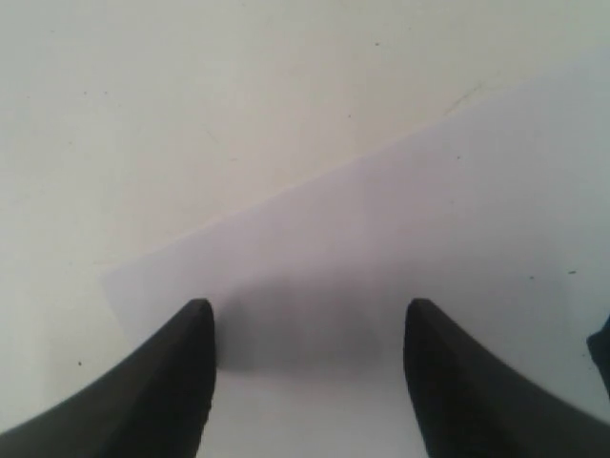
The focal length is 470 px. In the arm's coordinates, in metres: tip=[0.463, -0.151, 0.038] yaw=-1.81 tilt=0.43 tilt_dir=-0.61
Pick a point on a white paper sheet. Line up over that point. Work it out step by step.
White paper sheet: pixel (475, 215)
Where the gripper would land: (302, 323)
Gap right in the picture ~ 0.051 m
Gap up in the picture ~ 0.031 m
Picture right, in the arm's axes = (cos(yaw), sin(yaw)) = (cos(-1.81), sin(-1.81)) = (-0.237, -0.972)
Picture up, in the arm's axes = (-sin(yaw), cos(yaw)) = (0.972, -0.237)
Move = gap right * picture right + gap up * picture up = 0.051 * (-0.237, -0.972) + 0.031 * (0.972, -0.237) = (0.018, -0.057) m
Goal = tip + move = (0.463, -0.151) + (0.018, -0.057) = (0.481, -0.208) m
Length of the move = sqrt(0.018**2 + (-0.057)**2) = 0.060 m
Lined up before the move (within 0.02 m)? 0.060 >= 0.02, so no
